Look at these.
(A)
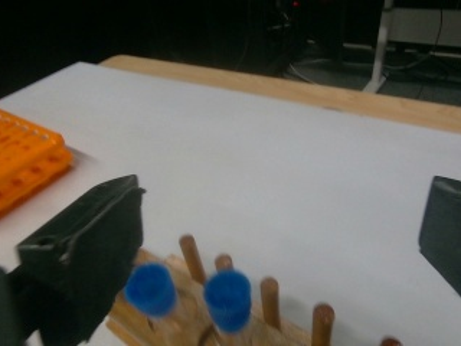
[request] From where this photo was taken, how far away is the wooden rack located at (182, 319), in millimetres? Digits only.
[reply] 141
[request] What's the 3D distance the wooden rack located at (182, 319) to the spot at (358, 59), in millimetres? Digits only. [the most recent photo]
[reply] 2134
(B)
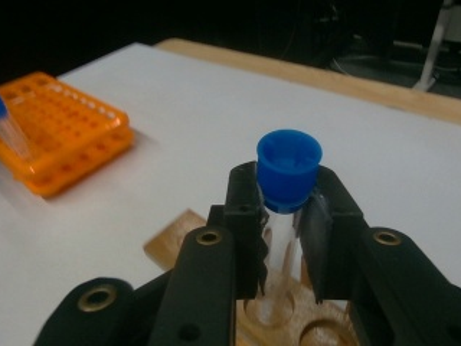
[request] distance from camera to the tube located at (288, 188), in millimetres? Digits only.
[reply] 79
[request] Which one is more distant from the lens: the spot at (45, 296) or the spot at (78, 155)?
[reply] spot at (78, 155)
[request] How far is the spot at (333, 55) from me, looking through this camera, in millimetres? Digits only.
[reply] 1899
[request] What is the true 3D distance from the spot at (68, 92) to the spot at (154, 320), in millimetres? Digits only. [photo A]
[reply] 552
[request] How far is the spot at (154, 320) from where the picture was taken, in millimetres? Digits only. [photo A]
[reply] 126
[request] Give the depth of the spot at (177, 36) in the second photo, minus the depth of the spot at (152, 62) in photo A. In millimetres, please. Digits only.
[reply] 912
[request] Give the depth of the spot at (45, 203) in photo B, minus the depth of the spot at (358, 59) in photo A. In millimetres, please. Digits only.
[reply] -1598
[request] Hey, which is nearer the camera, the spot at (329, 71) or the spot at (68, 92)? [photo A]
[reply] spot at (68, 92)
